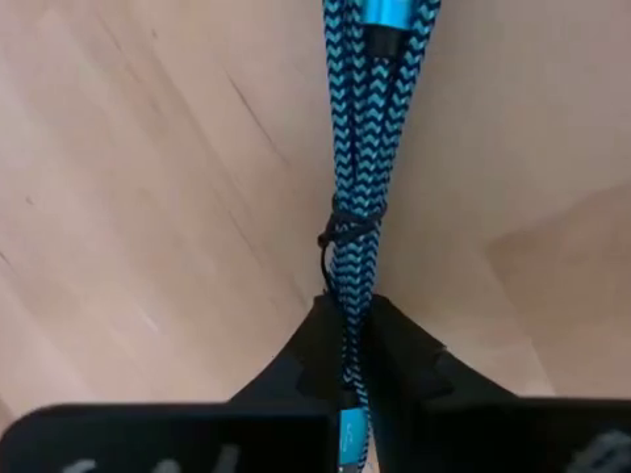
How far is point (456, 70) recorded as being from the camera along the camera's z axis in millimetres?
82

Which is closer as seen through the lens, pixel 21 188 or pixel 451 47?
pixel 451 47

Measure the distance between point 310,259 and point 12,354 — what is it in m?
0.108

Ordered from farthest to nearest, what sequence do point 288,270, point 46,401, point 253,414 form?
point 46,401
point 288,270
point 253,414

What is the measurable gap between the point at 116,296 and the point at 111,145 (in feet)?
0.139

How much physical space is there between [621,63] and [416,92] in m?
0.035

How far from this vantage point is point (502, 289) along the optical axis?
0.095 meters

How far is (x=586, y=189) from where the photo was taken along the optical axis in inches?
3.32

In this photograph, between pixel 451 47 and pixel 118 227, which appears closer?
pixel 451 47

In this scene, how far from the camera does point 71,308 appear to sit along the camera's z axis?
0.406ft

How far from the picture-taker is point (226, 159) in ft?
0.321

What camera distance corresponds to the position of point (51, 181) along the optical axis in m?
0.110

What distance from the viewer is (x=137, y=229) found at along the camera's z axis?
0.359 feet

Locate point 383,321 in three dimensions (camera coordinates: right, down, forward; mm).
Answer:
(14, 17, 88)

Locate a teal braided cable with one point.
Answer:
(358,197)

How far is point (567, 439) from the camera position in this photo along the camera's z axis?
0.119 feet

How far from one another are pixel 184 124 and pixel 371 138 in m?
0.044

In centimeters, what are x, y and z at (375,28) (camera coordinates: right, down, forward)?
(1.0, -3.6, 7.5)
